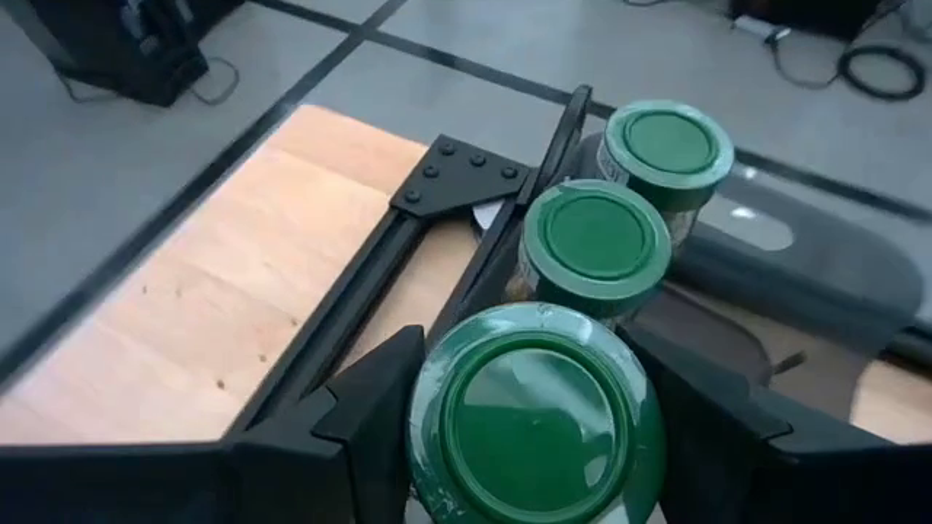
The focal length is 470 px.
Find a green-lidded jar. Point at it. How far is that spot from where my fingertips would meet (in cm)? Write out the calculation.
Where the fingertips would meet: at (513, 348), depth ≈ 11.0 cm
Green-lidded jar: at (539, 443), depth ≈ 7.8 cm
Forward = object depth - fingertip depth = 7.8 - 11.0 = -3.2 cm
Right of the fingertips ≈ 0.1 cm
Down from the fingertips ≈ 1.0 cm
Distance = √(forward² + right² + down²) = √((-3.2)² + 0.1² + 1.0²) = 3.4 cm
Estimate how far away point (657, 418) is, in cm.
8.0
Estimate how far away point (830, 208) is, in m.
1.337
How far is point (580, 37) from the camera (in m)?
1.775
